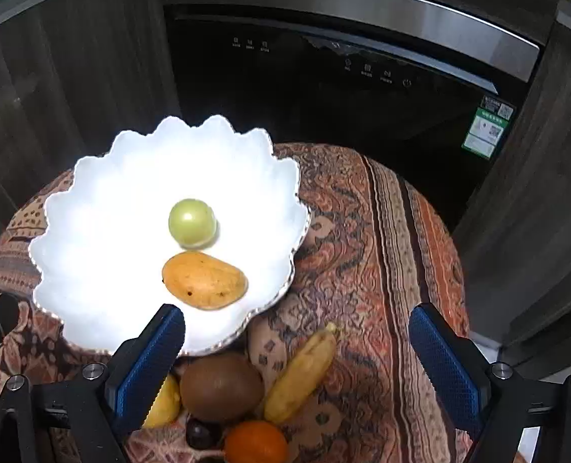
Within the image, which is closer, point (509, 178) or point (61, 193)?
point (61, 193)

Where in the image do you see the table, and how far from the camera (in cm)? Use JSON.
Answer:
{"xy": [393, 276], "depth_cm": 29.8}

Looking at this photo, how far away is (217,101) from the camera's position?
1.795 feet

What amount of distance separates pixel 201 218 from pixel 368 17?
12.00 inches

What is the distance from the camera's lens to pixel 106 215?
32.0 cm

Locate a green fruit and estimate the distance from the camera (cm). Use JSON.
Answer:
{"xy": [192, 223], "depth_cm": 28.1}

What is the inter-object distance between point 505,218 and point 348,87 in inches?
12.37

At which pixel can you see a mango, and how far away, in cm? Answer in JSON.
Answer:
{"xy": [205, 281], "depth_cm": 25.3}

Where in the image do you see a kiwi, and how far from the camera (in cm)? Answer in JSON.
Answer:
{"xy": [222, 386], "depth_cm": 19.8}

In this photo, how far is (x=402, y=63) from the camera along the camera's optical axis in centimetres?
32.6

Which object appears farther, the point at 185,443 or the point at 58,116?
the point at 58,116

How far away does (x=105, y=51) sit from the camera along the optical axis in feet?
1.380

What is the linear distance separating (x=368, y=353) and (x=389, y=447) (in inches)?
3.47

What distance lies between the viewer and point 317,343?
240mm

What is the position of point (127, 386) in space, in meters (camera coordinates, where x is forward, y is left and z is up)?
(0.067, 0.042, -0.042)

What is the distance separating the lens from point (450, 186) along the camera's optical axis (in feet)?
1.373

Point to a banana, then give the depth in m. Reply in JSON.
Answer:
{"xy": [302, 371], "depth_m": 0.223}

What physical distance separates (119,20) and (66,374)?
1.836 feet

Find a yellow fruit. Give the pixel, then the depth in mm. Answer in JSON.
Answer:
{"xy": [164, 407], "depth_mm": 190}

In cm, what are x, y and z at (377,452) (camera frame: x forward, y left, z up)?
(19.6, -7.2, -18.0)

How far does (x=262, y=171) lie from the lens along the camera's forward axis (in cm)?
32.3

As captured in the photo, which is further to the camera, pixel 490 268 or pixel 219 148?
pixel 490 268

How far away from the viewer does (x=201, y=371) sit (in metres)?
0.206
